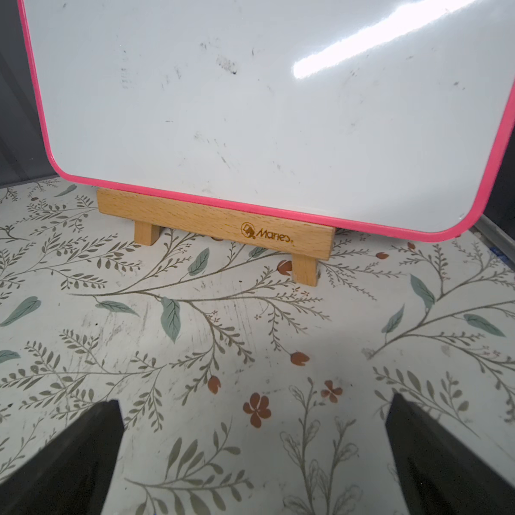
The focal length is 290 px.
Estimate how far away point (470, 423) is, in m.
0.166
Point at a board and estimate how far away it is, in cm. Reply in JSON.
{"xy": [334, 113], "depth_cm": 18.2}
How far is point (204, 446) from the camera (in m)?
0.169
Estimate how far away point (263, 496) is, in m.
0.151
